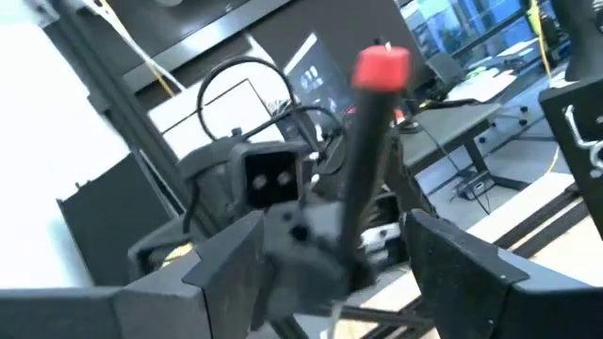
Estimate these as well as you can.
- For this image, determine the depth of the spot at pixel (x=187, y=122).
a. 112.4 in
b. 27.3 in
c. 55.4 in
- a. 112.4 in
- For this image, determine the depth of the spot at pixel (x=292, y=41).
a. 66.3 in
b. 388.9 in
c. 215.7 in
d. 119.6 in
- d. 119.6 in
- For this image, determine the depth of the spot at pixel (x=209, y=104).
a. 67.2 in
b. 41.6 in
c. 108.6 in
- c. 108.6 in
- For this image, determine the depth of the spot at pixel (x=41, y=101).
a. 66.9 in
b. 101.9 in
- b. 101.9 in
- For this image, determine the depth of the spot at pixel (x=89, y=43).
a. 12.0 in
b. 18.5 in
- b. 18.5 in
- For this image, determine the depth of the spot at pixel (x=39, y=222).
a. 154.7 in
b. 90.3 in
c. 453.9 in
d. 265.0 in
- b. 90.3 in
